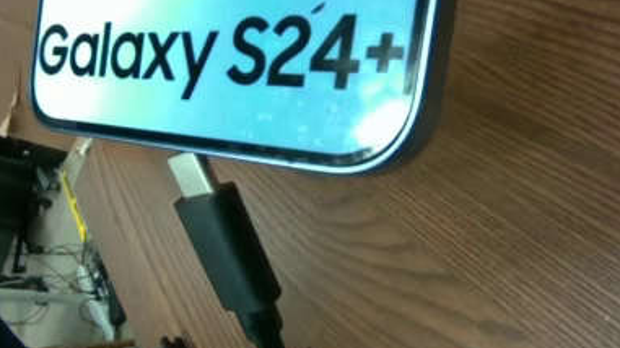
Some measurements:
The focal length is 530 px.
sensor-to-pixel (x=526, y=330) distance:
0.25 meters.
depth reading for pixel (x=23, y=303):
3.03 meters.
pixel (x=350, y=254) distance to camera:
0.34 meters.
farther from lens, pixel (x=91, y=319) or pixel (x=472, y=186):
Pixel (x=91, y=319).
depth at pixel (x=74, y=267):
2.78 meters.
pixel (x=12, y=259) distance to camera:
3.30 meters.
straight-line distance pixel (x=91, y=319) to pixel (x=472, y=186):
2.57 meters.
